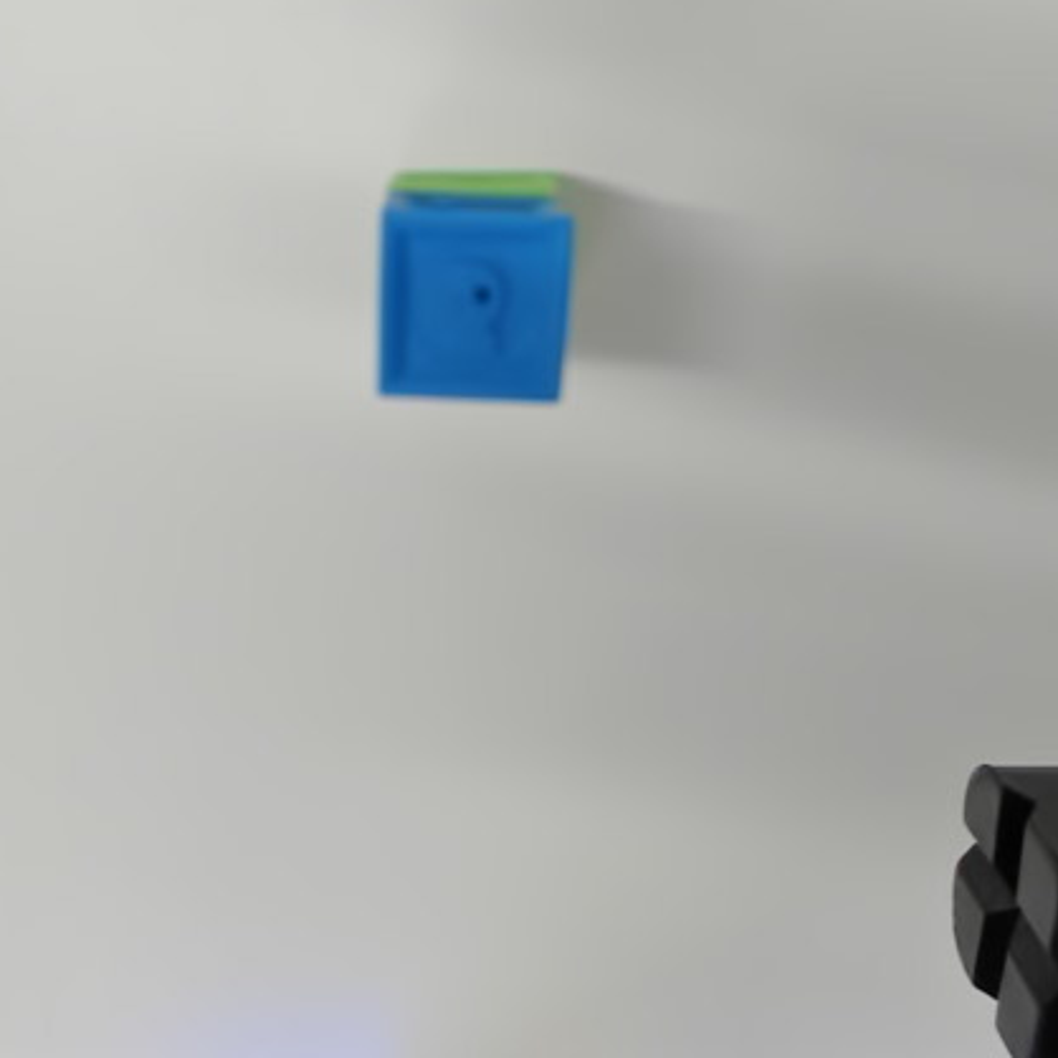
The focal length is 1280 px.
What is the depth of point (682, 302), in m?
0.466
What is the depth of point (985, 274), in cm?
46.3
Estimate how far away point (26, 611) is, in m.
0.500
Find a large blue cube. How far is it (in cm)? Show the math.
Location: (474, 241)
Edges: (384, 284), (569, 289)
Size in the image = √((569 - 384)² + (289 - 284)²) = 185 px
Physical size ≈ 5.2 cm
Distance from the camera = focal length · physical size / size in the image = 1280 · 5.2 / 185 = 36.0 cm
